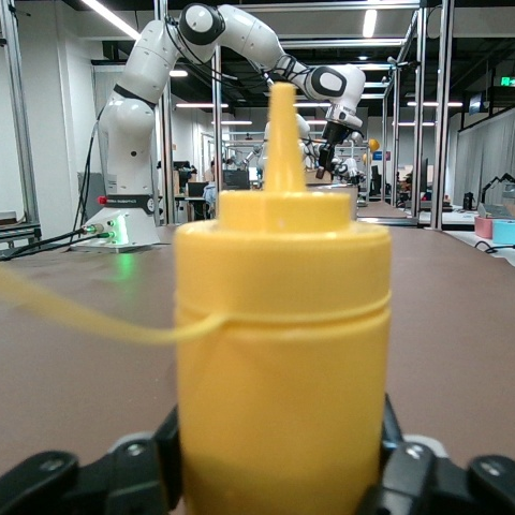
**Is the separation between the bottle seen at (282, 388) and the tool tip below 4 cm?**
no

